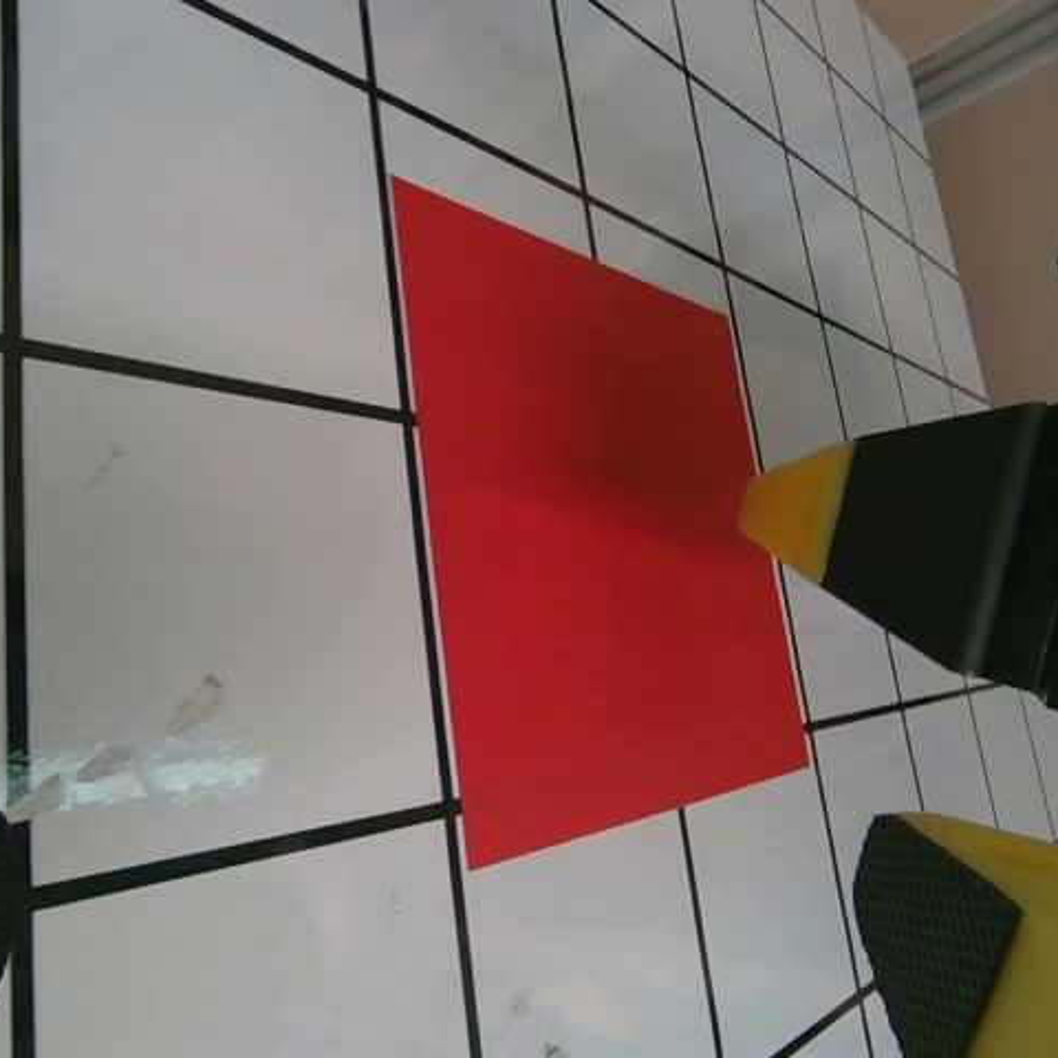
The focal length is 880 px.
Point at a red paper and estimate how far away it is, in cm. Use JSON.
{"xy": [618, 660], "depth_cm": 27.1}
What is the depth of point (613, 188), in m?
0.333
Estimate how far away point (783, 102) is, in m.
0.486
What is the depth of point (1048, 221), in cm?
68.3
